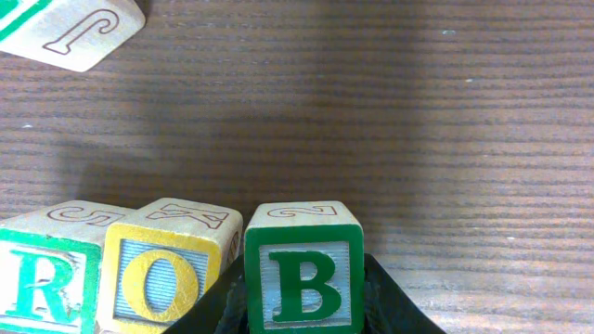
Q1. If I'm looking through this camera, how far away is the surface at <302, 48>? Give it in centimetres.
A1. 9.9

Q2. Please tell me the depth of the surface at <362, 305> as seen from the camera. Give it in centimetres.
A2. 7.0

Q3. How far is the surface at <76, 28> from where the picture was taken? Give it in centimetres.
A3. 8.0

